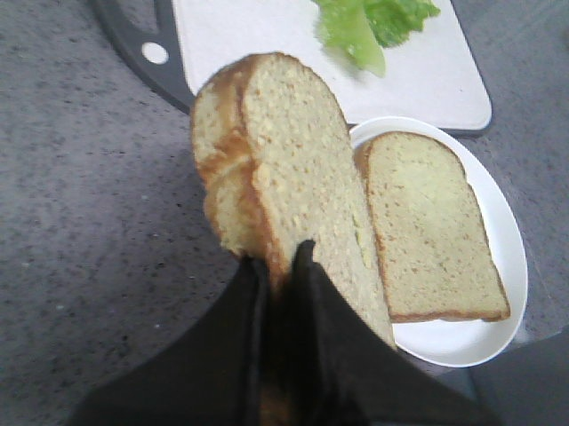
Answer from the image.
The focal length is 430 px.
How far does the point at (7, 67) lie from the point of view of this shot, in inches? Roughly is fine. Around 10 inches
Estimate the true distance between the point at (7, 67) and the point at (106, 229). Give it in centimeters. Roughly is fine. Around 11 centimeters
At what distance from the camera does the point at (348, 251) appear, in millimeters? Around 157 millimeters
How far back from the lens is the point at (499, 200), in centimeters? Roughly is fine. Around 36 centimeters
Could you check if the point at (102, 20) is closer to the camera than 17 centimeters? Nope
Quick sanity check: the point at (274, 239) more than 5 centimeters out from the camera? Yep
